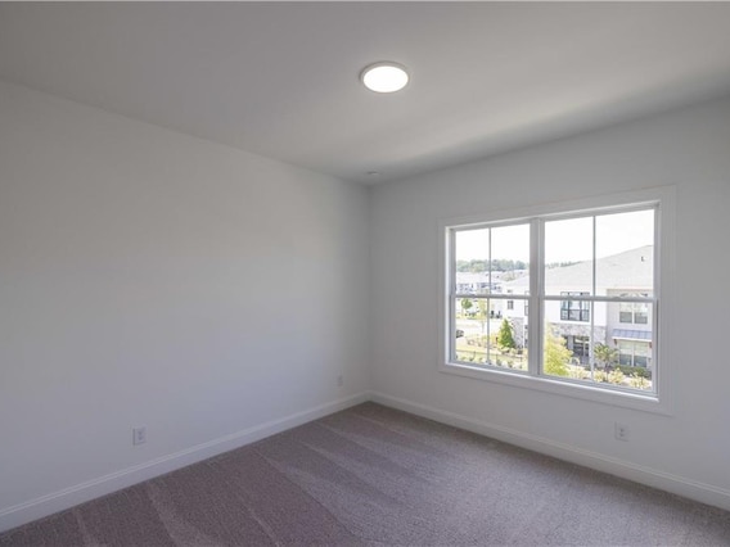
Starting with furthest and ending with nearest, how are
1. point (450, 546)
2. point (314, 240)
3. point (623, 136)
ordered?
point (314, 240), point (623, 136), point (450, 546)

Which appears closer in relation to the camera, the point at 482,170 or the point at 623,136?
the point at 623,136

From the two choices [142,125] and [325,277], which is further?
[325,277]

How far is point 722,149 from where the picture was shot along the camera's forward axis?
231 centimetres

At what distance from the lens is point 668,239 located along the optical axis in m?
2.49

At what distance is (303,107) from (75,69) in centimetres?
125

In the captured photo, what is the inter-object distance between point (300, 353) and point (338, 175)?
1.93 m

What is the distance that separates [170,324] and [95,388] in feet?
1.97

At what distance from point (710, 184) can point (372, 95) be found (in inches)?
88.1

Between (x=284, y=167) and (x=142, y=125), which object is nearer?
(x=142, y=125)

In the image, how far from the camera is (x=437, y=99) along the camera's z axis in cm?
236

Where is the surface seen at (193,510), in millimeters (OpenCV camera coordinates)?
(-1073, 1487, 2373)

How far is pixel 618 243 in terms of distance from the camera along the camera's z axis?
2.81m

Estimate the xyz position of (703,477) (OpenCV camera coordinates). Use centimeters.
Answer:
(218, 131, 236)

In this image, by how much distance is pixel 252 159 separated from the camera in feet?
11.1

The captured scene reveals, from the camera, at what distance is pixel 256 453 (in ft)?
10.2

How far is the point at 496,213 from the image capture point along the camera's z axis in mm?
3377

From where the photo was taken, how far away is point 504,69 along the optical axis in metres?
2.02

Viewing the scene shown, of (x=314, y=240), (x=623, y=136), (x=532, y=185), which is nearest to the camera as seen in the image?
(x=623, y=136)

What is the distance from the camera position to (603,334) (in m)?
2.90

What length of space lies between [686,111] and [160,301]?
3.90 meters

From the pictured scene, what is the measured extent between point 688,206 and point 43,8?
12.0 ft

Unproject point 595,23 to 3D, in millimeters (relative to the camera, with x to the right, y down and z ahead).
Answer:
(1042, -1128, 1663)
